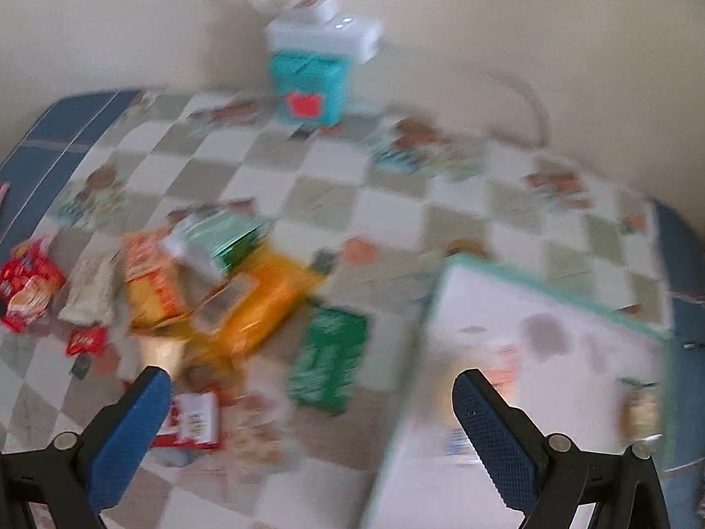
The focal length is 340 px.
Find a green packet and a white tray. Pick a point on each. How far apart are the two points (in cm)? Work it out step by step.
Green packet: at (327, 360), depth ≈ 22.4 cm
White tray: at (524, 377), depth ≈ 22.5 cm
Difference in the image plane ≈ 16.5 cm
Depth difference = 22.5 - 22.4 = 0.1 cm
Distance = √(difference in the image plane² + depth difference²) = √(16.5² + 0.1²) = 16.5 cm
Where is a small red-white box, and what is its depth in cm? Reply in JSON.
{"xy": [193, 419], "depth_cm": 20.6}
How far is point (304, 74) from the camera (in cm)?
30.8
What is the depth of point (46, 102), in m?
0.524
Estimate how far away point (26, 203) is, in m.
0.358
